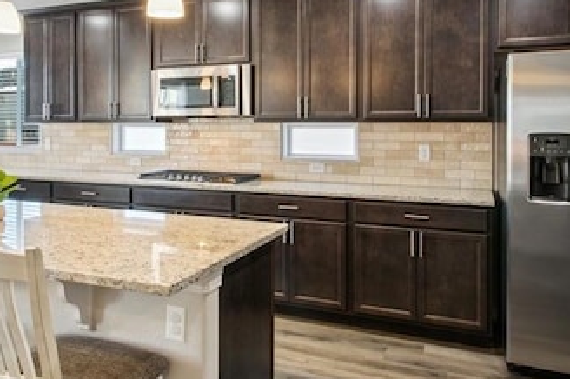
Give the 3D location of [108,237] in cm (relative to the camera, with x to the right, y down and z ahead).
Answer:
(-70, 18, 205)

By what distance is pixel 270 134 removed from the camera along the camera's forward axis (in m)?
4.39

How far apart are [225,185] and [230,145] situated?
65 cm

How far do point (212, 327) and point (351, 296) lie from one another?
201cm

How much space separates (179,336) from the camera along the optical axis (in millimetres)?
1830

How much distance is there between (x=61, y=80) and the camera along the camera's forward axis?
15.6ft

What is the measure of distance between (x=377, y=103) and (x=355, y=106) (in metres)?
0.16

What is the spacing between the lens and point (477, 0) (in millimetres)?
3463

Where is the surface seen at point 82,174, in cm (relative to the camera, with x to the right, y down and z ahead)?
(-192, -14, 486)

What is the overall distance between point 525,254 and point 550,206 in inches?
11.8

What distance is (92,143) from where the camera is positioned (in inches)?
202

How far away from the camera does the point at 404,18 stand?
3649 mm

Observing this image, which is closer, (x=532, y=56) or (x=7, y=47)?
(x=532, y=56)

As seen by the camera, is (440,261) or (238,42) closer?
(440,261)

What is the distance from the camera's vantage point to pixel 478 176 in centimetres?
385

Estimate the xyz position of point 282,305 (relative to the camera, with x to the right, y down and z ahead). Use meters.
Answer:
(-0.03, 0.81, 3.93)

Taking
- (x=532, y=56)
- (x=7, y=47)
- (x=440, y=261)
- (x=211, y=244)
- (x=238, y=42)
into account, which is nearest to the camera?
(x=211, y=244)

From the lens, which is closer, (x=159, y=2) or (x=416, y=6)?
(x=159, y=2)

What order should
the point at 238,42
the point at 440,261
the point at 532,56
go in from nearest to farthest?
the point at 532,56 < the point at 440,261 < the point at 238,42

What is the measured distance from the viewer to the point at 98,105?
464 cm

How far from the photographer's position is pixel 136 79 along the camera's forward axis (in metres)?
4.48

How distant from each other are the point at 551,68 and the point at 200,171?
2.81 meters

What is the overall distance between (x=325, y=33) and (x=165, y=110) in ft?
4.83
